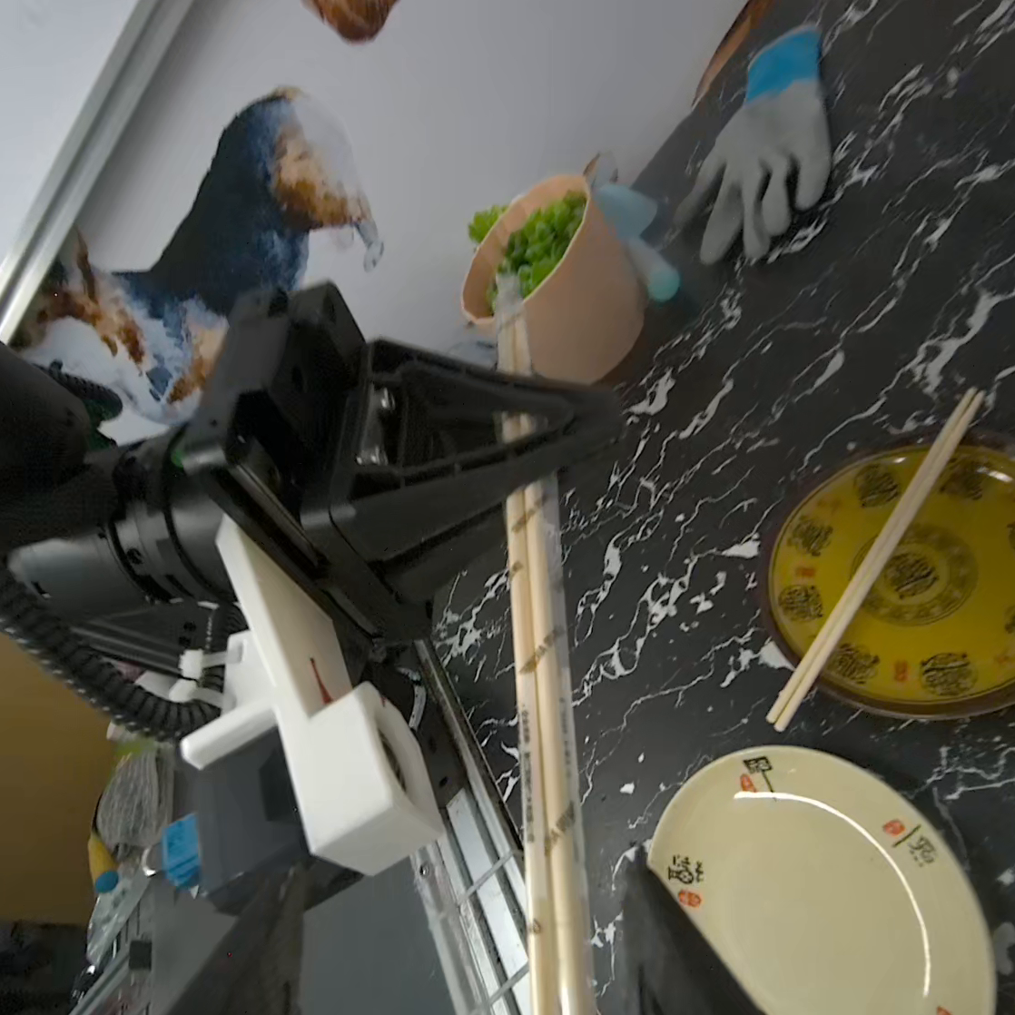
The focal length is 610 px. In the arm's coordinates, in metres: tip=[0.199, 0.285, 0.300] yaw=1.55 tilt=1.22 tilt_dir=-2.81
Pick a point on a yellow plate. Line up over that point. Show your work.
Yellow plate: pixel (986, 603)
Where the gripper would land: (917, 982)
Error right in the picture ≈ 0.082 m
Error up in the picture ≈ 0.144 m
Picture right, in the arm's axes = (cos(yaw), sin(yaw)) = (cos(1.55), sin(1.55)) = (0.021, 1.000)
Picture up, in the arm's axes = (-sin(yaw), cos(yaw)) = (-1.000, 0.021)
Move = error right × picture right + error up × picture up = 0.082 × (0.021, 1.000) + 0.144 × (-1.000, 0.021) = (-0.142, 0.085) m
New position = tip + move = (0.199, 0.285) + (-0.142, 0.085) = (0.057, 0.370) m
Length of the move = √((-0.142)² + 0.085²) = 0.165 m
Lined up already (within 0.02 m)? 0.165 ≥ 0.02, so no
